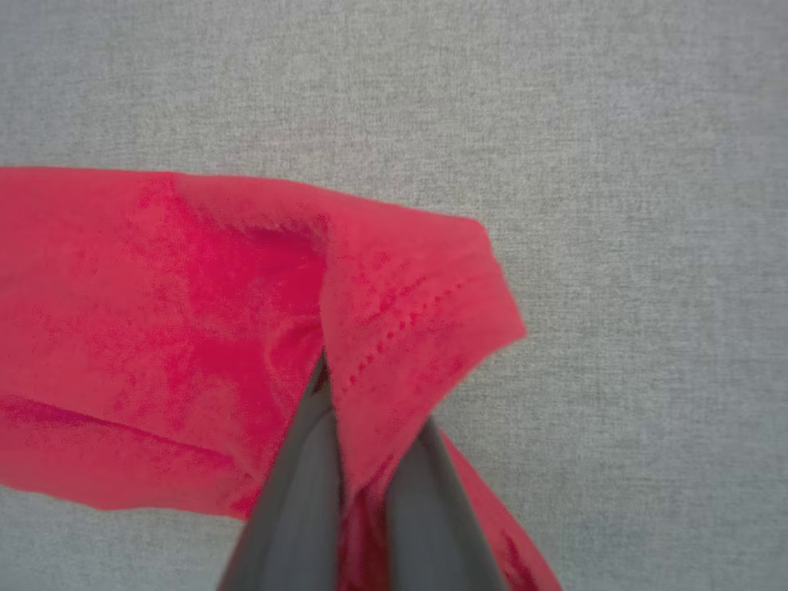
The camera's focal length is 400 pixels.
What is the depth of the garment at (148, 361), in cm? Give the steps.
Real size ≈ 13.8 cm
Endpoints: (117, 509), (189, 175)
Apparent size = √((189 − 117)² + (509 − 175)²) = 342 px
Distance from the camera = focal length × real size / apparent size = 400 × 13.8 / 342 = 16.1 cm
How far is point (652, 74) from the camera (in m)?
0.14
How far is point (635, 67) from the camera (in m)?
0.14
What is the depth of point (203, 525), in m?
0.16
